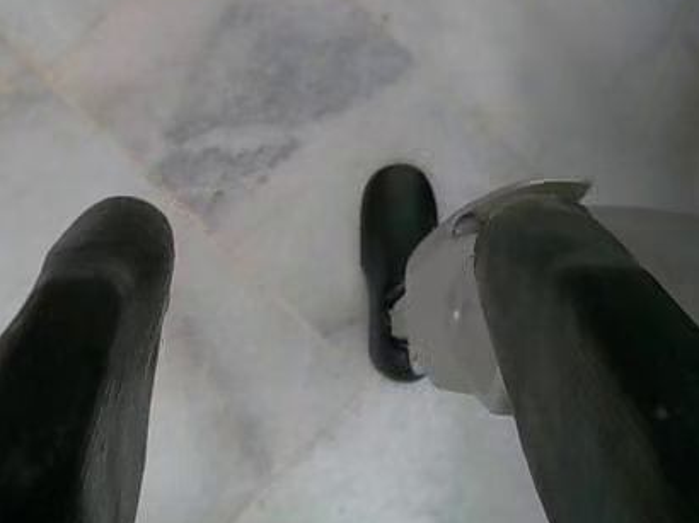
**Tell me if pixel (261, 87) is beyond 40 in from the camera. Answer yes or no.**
No.

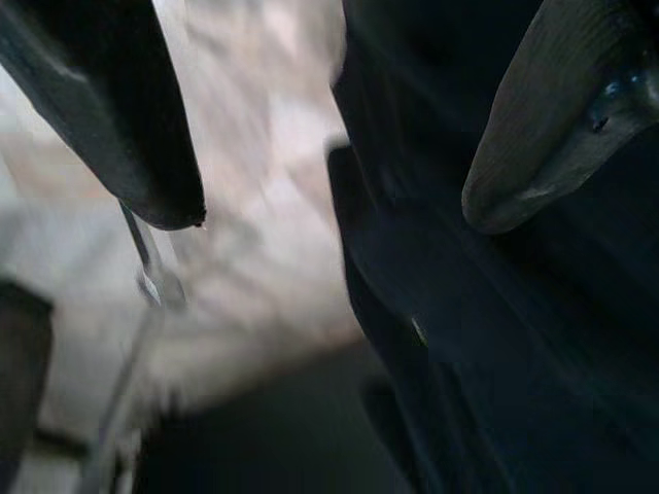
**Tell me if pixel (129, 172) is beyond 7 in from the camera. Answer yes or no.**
No.

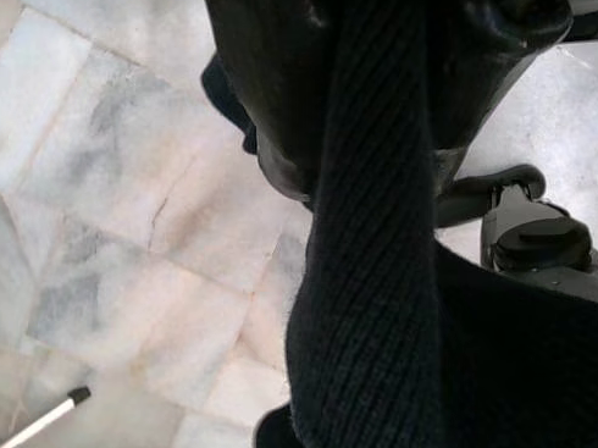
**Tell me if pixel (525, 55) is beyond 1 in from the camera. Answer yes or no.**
Yes.

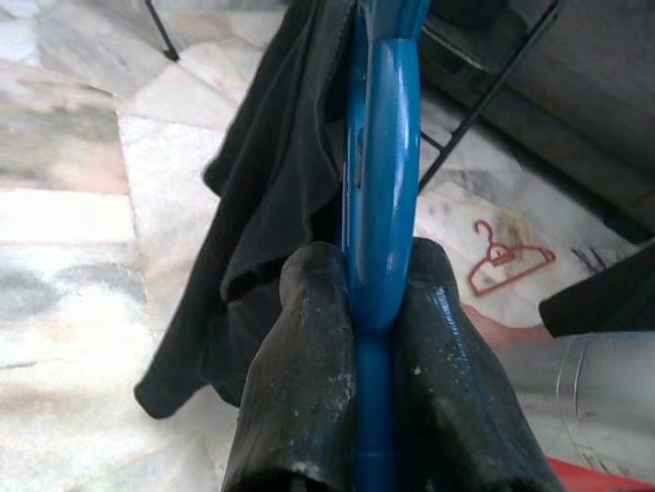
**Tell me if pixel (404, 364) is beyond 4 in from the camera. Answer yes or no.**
No.

